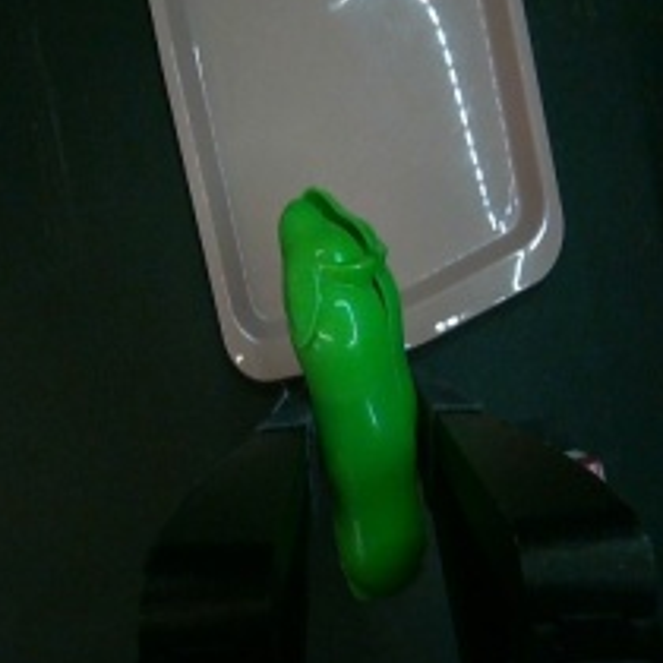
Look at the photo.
Prompt: What's the depth to the plate at column 348, row 134?
Response: Depth: 8.5 inches.

Prompt: What's the depth to the spot at column 610, row 247?
Response: Depth: 8.4 inches.

Prompt: What's the depth to the spot at column 513, row 93?
Response: Depth: 8.4 inches.

Prompt: What's the depth to the spot at column 77, row 348?
Response: Depth: 8.5 inches.

Prompt: What's the depth to the spot at column 443, row 244?
Response: Depth: 8.4 inches.

Prompt: What's the depth to the spot at column 165, row 412?
Response: Depth: 8.5 inches.

Prompt: I'd like to know the distance between the plate at column 348, row 134 and the spot at column 197, row 96.
Response: Somewhere around 2.6 inches.

